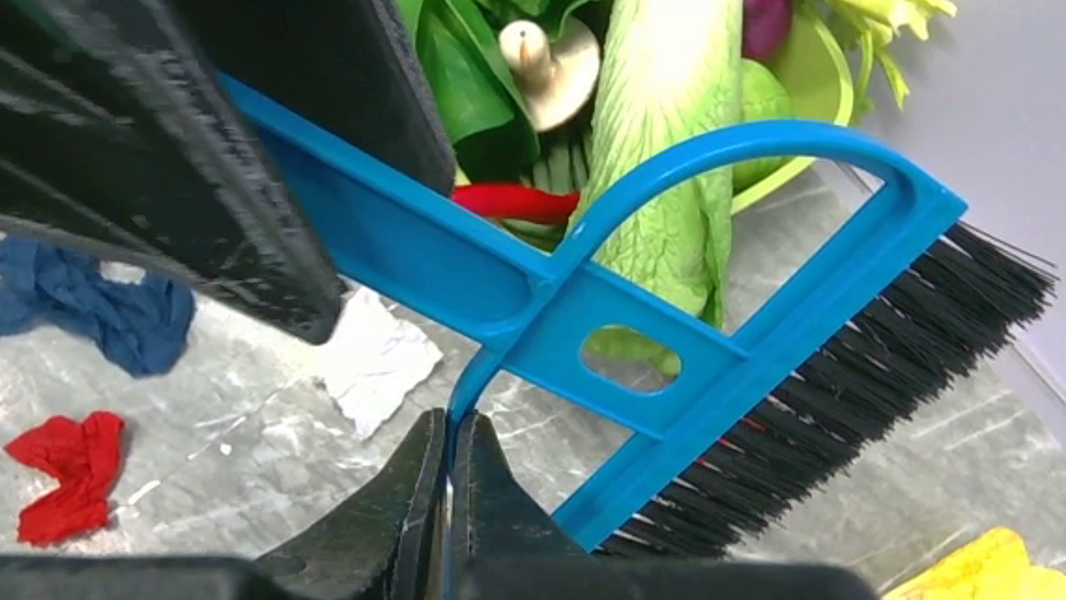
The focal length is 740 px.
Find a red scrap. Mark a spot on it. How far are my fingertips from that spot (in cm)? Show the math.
Where the fingertips would meet: at (454, 431), depth: about 14.9 cm
Red scrap: at (70, 451), depth: about 41.6 cm
Ahead = object depth - fingertip depth = 41.6 - 14.9 = 26.7 cm
Right of the fingertips: about -22.9 cm
Down from the fingertips: about 4.5 cm
Straight-line distance = sqrt(ahead^2 + right^2 + down^2) = sqrt(26.7^2 + (-22.9)^2 + 4.5^2) = 35.5 cm
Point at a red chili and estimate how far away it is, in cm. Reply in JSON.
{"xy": [490, 199], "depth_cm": 39.5}
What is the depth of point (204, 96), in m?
0.087
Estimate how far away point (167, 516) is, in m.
0.426
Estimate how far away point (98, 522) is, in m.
0.410
